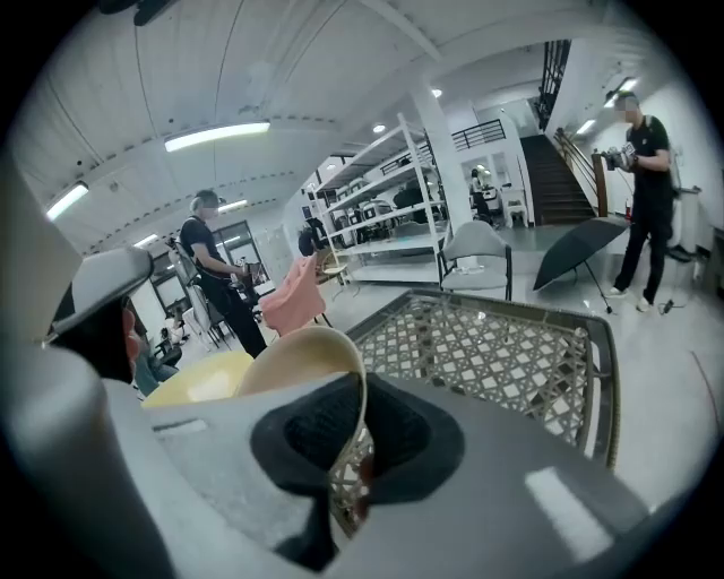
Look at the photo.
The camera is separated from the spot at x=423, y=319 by 0.46 m.
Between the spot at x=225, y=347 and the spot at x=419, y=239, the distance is 3.29 m.
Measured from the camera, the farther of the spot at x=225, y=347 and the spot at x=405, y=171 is the spot at x=225, y=347.
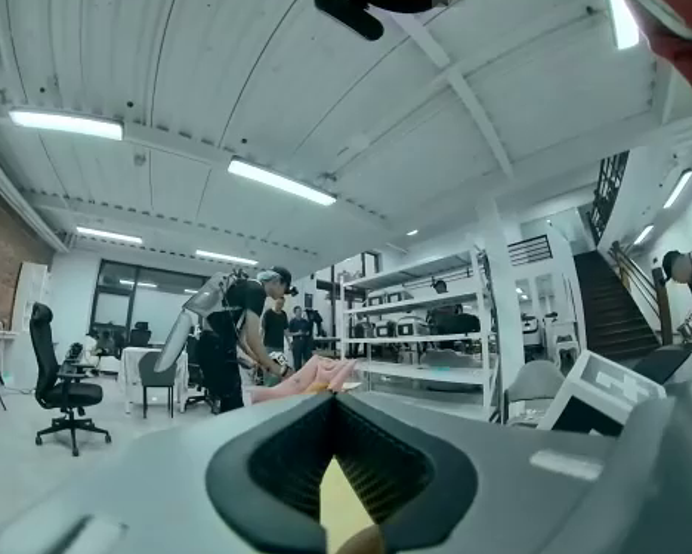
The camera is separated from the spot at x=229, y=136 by 1.76 m.
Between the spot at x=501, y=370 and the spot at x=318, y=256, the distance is 3.94 m.
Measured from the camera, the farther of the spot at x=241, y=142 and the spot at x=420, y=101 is the spot at x=241, y=142.
